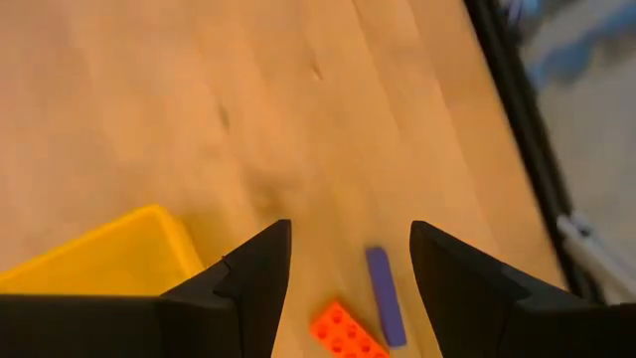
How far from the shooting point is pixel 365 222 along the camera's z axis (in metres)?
0.281

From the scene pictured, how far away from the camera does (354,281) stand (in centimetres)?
27.7

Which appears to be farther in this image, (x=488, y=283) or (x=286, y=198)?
(x=286, y=198)

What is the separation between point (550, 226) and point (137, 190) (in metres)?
0.367

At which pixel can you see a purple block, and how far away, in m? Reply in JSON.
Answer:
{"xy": [385, 294], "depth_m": 0.257}

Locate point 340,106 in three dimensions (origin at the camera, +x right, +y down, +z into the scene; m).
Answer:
(0.017, -0.066, 0.285)

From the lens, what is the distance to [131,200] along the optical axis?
27.2 cm

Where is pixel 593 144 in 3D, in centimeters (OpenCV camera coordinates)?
(25.0, -3.4, 29.1)

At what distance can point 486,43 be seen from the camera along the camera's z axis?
0.294 meters

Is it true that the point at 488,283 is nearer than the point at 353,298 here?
Yes

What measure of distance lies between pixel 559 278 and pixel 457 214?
11.1 centimetres

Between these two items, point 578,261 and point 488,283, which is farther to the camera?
point 578,261

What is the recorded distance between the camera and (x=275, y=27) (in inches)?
11.23

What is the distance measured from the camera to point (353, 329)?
256 millimetres

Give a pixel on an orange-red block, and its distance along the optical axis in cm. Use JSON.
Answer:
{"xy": [348, 333], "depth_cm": 25.7}

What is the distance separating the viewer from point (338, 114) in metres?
0.284

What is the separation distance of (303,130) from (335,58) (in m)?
0.072

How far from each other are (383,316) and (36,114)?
33.7 centimetres

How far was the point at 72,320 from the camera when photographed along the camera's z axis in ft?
0.115
